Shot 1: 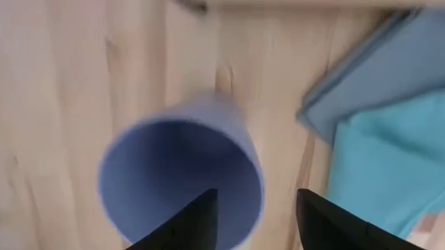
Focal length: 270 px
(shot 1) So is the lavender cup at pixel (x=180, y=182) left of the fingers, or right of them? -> left
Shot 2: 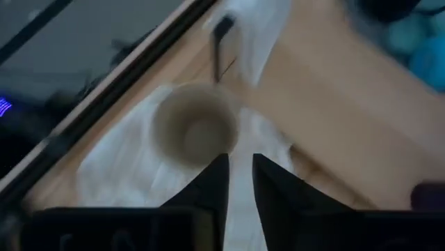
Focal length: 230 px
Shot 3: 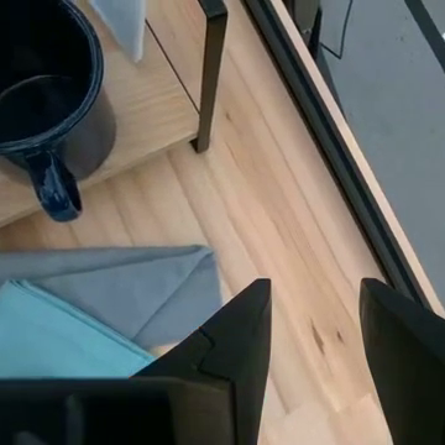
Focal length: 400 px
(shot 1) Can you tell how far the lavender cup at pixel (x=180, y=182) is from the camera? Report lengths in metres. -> 0.208 m
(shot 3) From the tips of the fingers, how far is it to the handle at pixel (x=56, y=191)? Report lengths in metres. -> 0.183 m
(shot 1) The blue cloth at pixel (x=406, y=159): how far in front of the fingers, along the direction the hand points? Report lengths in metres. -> 0.108 m
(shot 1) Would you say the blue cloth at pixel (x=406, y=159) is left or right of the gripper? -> right
